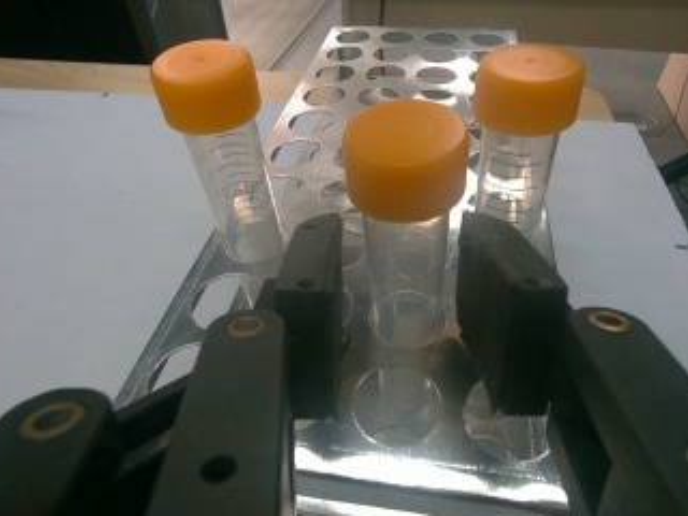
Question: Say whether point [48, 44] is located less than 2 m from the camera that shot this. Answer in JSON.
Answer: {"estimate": true}

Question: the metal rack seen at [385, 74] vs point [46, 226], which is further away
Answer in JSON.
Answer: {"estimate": "point [46, 226]"}

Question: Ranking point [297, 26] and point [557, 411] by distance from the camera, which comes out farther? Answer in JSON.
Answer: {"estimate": "point [297, 26]"}

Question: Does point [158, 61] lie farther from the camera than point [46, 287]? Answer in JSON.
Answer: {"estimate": false}

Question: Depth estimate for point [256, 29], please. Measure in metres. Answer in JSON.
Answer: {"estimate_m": 2.424}

